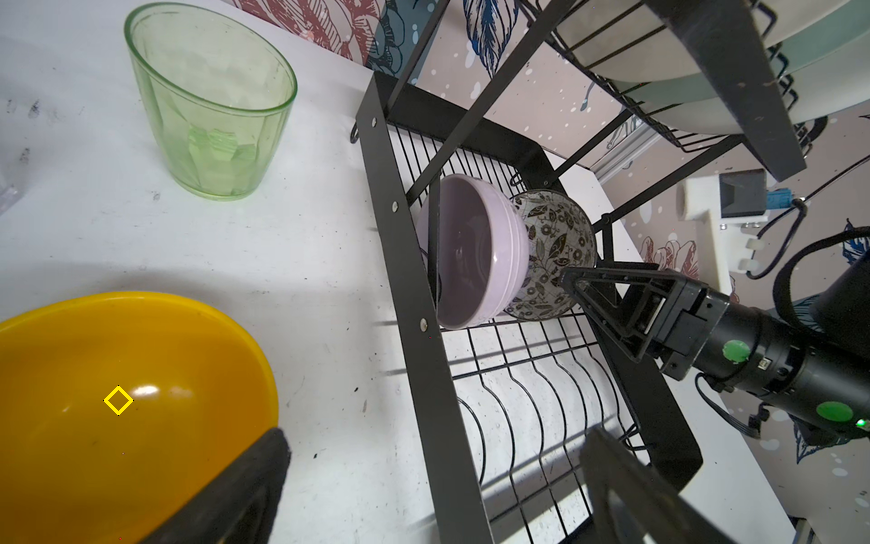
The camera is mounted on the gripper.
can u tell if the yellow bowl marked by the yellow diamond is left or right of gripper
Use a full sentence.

Relative to my fingers, the yellow bowl marked by the yellow diamond is on my left.

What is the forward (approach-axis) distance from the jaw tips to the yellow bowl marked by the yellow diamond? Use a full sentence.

The remaining forward travel before the fingers are even with the yellow bowl marked by the yellow diamond is 4.7 centimetres.

